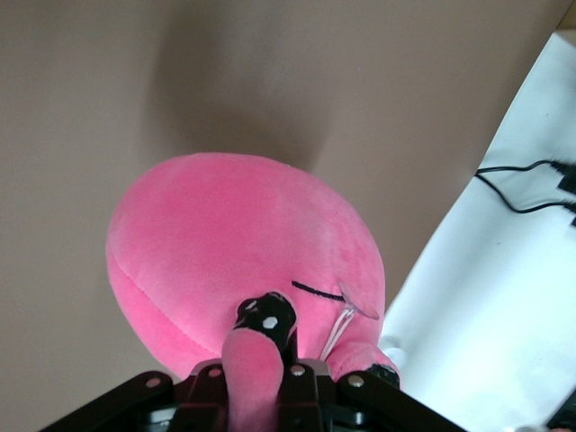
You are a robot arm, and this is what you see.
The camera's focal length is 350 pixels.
[request] what's the real distance the spot at pixel (429, 82) to the spot at pixel (238, 93)
I need it in cm. Digits only.
[reply] 24.2
[request] Assess if the spot at pixel (20, 26) is at a larger distance from the camera than the spot at pixel (429, 82).
[reply] Nope.
[request] For the spot at pixel (371, 117) and the spot at pixel (299, 418), how much farther from the camera is the first, in cm? Digits only.
[reply] 35.4
[request] Which sits closer to the camera, the spot at pixel (283, 175) or the spot at pixel (406, 181), in this frame?
[reply] spot at pixel (283, 175)
[request] Depth reading at the spot at pixel (238, 93), in cm? Digits only.
[reply] 39.9
[request] How far is the spot at pixel (283, 175) located from the spot at pixel (20, 26), in cm? Digits only.
[reply] 31.0
